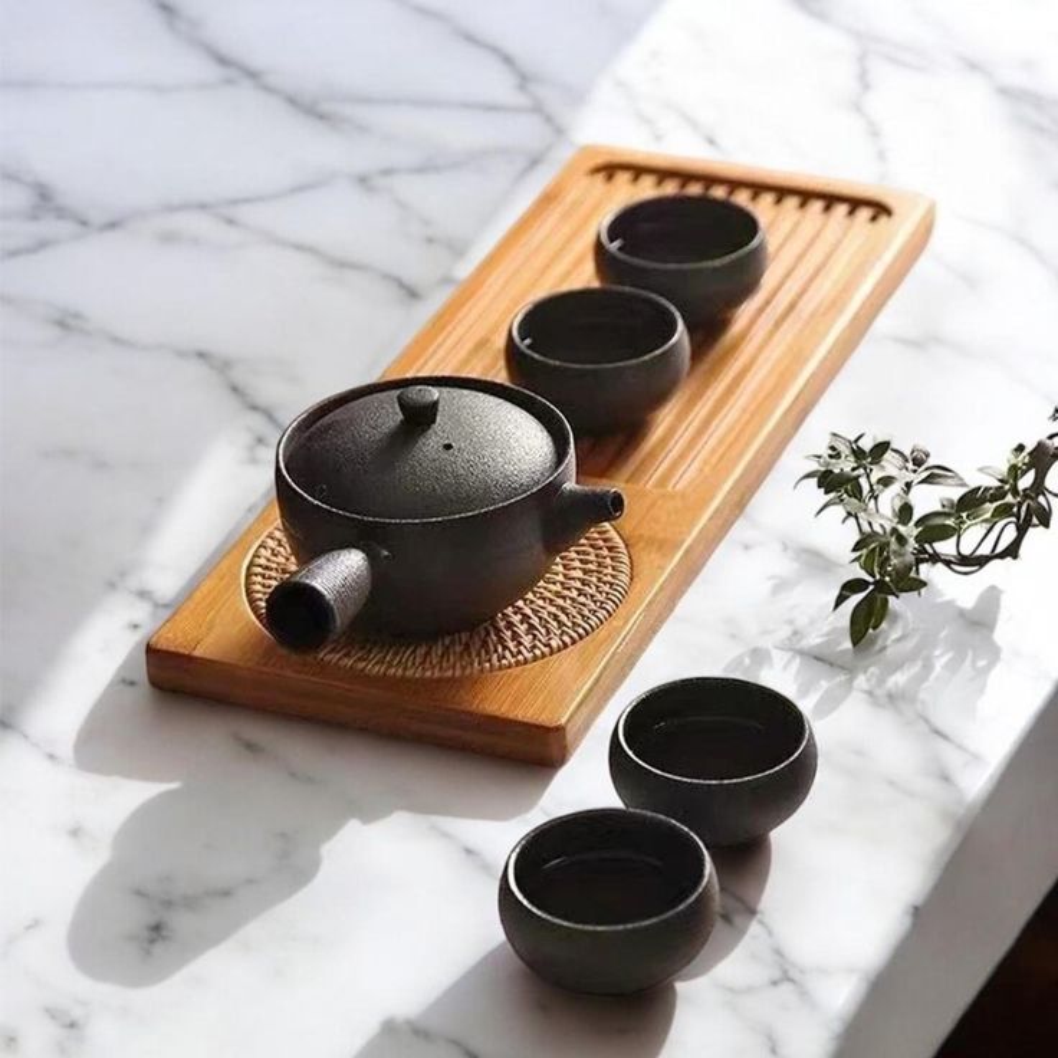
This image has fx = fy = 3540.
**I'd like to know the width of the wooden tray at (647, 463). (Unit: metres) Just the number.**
0.15

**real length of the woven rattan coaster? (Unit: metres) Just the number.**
0.14

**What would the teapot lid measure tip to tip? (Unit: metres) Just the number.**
0.10

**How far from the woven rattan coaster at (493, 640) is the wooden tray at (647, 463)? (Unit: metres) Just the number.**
0.15

